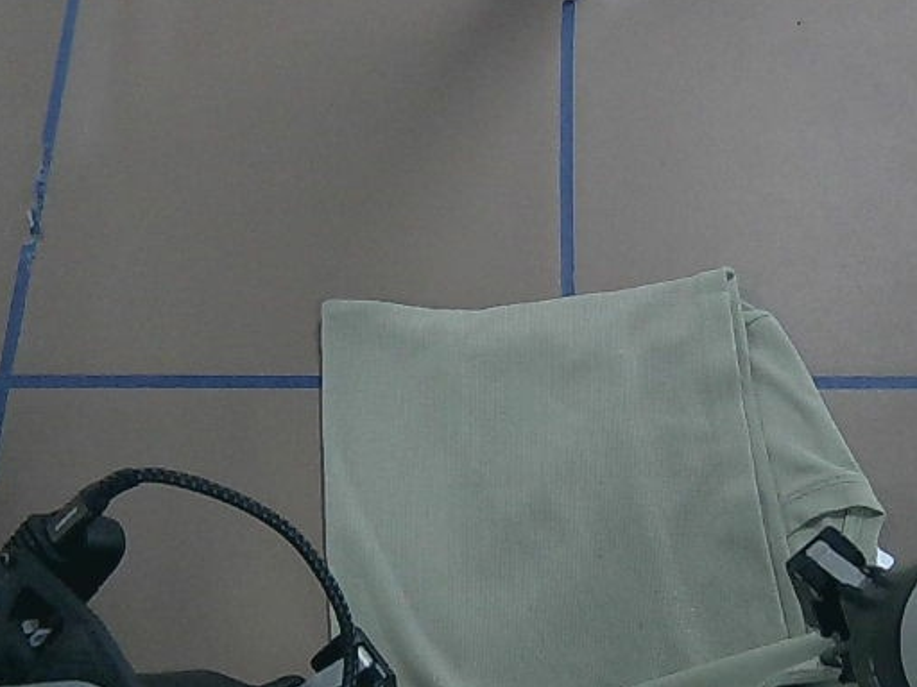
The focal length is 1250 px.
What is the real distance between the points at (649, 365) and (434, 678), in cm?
27.0
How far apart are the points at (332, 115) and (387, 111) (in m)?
0.043
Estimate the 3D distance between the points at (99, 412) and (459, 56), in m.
0.398
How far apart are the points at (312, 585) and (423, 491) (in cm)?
9.9
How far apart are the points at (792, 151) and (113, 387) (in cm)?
54.0
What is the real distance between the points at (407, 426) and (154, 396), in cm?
18.5
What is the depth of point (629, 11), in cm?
102.2
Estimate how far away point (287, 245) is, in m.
0.935
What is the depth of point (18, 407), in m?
0.889
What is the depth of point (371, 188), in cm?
95.3
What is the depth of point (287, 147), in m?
0.973
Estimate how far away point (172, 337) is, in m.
0.908
